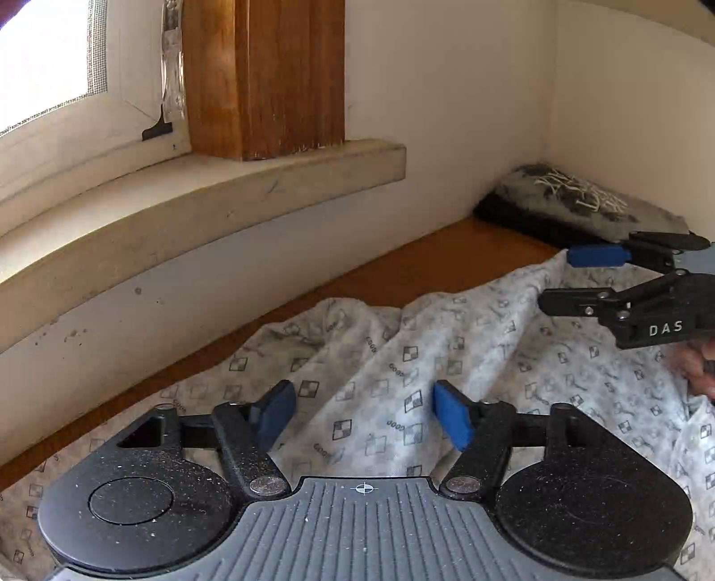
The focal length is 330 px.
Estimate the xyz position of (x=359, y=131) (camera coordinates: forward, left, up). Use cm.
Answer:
(24.9, 0.3, 13.9)

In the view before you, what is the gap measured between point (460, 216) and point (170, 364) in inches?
14.75

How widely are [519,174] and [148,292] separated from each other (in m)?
0.513

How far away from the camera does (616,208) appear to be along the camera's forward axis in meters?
0.374

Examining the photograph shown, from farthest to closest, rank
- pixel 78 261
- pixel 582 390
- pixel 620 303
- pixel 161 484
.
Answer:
pixel 582 390
pixel 620 303
pixel 78 261
pixel 161 484

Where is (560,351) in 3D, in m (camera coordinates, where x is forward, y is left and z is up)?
(0.202, -0.137, -0.035)

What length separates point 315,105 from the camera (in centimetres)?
18.5

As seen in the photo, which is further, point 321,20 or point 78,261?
point 321,20

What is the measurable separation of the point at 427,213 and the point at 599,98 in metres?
0.534

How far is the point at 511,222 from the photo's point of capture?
0.406 m

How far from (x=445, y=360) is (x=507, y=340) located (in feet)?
0.141

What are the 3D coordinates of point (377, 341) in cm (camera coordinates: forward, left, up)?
(19.2, -0.8, -2.3)

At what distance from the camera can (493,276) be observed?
31.6 cm

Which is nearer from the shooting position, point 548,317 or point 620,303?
point 620,303

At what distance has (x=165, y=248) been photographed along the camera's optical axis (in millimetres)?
135

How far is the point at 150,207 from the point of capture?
0.122 meters

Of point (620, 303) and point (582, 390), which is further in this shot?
point (582, 390)

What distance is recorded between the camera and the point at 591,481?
0.050 m

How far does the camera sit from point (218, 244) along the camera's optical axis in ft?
0.637

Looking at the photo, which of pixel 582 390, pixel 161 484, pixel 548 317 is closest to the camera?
pixel 161 484

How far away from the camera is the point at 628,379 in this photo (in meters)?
0.172

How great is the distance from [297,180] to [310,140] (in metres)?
0.041

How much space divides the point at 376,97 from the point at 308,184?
0.423 ft
